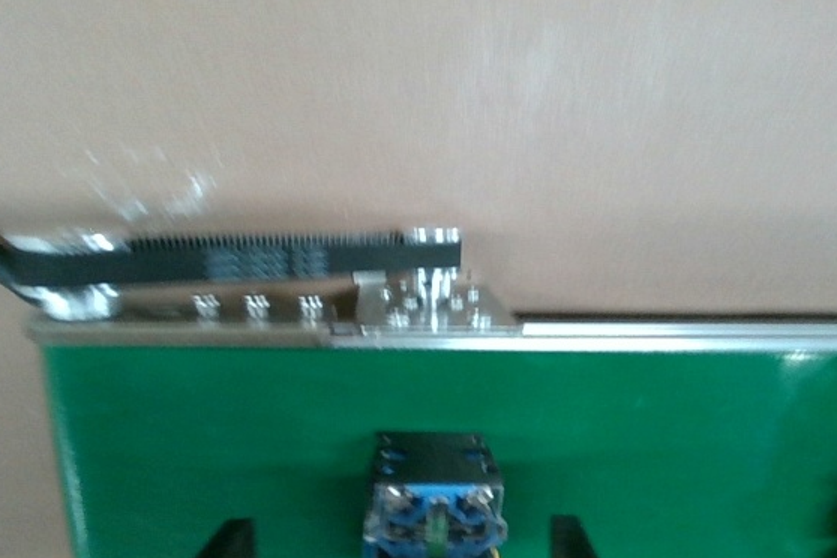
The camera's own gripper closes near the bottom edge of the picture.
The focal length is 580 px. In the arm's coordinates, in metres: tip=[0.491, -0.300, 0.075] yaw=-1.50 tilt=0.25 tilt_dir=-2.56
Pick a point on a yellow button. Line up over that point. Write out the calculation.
Yellow button: at (432, 527)
Going straight down, the gripper lands at: (404, 537)
Offset right in the image ≈ 0.007 m
Offset up in the image ≈ 0.006 m
Image right, in the arm's axes = (cos(yaw), sin(yaw)) = (cos(-1.50), sin(-1.50)) = (0.071, -0.997)
Image up, in the arm's axes = (-sin(yaw), cos(yaw)) = (0.997, 0.071)
Move = offset right · image right + offset up · image up = 0.007 · (0.071, -0.997) + 0.006 · (0.997, 0.071) = (0.006, -0.007) m
Target = tip + move = (0.491, -0.300) + (0.006, -0.007) = (0.497, -0.307) m
Length of the move = √(0.006² + (-0.007)²) = 0.009 m
Lined up already (within 0.02 m)? 0.009 < 0.02, so yes
